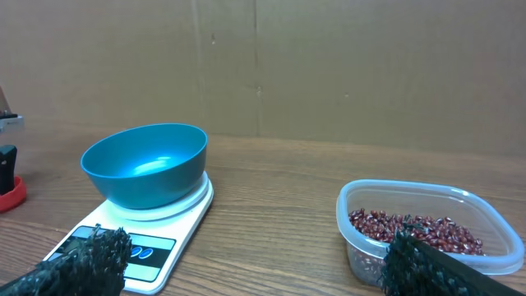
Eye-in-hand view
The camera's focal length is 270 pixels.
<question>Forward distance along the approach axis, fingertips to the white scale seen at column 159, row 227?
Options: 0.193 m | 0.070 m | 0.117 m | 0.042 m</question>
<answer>0.193 m</answer>
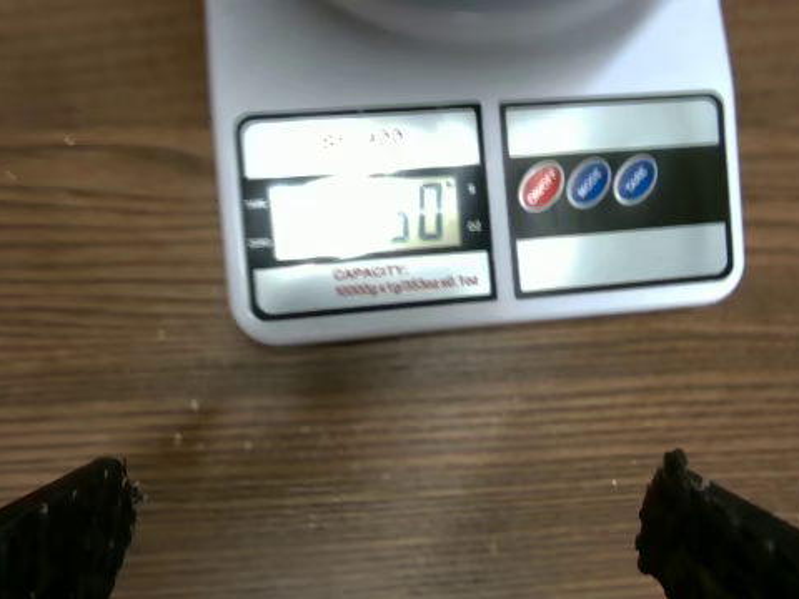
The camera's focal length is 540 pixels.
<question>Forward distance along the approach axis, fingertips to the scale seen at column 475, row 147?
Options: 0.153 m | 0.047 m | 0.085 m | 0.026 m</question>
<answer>0.085 m</answer>
